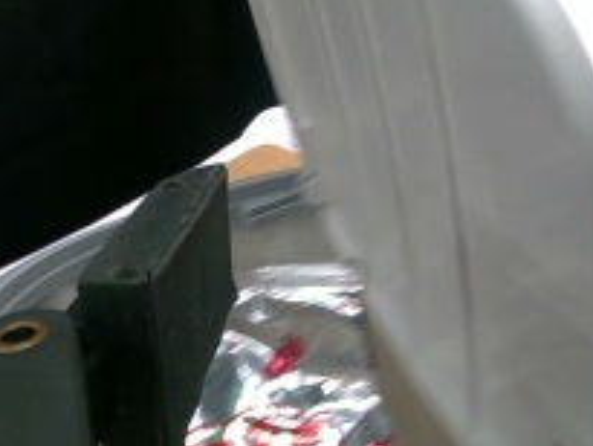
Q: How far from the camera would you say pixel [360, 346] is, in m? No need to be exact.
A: 0.22 m
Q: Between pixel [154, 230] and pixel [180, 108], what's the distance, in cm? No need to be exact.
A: 153 cm
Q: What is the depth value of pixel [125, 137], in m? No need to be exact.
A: 1.49 m
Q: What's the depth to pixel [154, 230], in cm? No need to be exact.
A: 8 cm
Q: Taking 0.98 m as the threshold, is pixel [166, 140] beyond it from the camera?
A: yes
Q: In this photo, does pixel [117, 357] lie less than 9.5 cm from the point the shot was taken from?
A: yes
